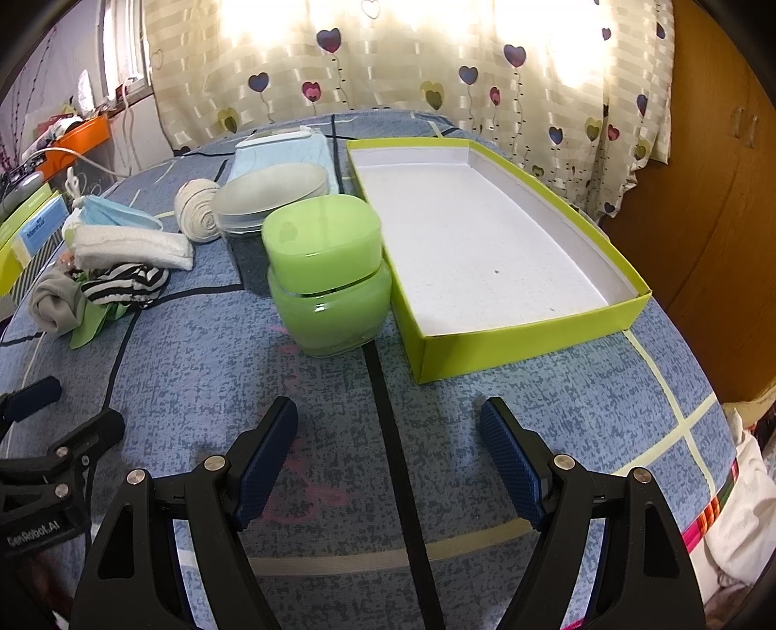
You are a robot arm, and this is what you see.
Length of the green container? Use mm. Digits only. 72
Which one is closer to the lens, the green container or the lime-green box at (502, 274), in this image? green container
How much jaw opening does the green container require? Use mm. Digits only. 49
dist the lime-green box at (502, 274) to the green container at (330, 276)? Use mm. Digits only. 118
